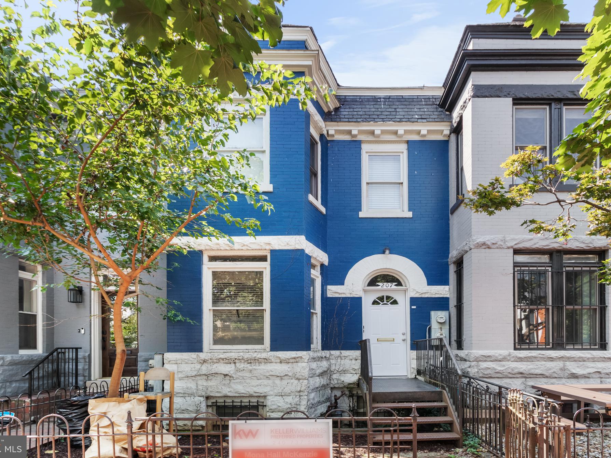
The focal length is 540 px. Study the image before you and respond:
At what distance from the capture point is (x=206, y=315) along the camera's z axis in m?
10.6

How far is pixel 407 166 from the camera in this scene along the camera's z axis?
1301cm

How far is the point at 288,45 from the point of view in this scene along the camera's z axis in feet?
36.0

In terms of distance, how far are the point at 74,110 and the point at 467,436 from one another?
7682 millimetres

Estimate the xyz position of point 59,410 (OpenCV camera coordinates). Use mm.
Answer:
(-3851, 2833, 8457)

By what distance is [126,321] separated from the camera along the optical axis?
56.2 feet

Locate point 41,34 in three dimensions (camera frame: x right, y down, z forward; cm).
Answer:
(-308, -228, 631)

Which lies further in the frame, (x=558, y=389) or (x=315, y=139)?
(x=315, y=139)

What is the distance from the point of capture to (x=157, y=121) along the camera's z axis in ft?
23.0

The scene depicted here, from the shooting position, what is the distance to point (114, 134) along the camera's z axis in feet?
25.0

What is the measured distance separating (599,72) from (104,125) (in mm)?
5638

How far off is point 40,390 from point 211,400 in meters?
4.19

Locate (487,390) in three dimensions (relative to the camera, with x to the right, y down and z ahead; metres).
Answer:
(2.69, 2.39, 8.07)

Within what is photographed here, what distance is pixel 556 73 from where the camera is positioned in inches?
430

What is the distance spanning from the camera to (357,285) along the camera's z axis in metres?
12.7

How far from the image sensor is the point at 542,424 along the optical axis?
230 inches

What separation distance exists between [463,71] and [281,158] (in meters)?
4.12

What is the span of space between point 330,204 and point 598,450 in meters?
7.25

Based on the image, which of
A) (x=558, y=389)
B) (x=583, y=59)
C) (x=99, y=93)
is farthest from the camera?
(x=558, y=389)

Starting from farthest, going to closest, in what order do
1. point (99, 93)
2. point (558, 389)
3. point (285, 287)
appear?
1. point (285, 287)
2. point (558, 389)
3. point (99, 93)

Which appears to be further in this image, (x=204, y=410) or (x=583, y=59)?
(x=204, y=410)

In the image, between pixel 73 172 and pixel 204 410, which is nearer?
pixel 73 172

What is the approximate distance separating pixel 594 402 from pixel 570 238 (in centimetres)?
420
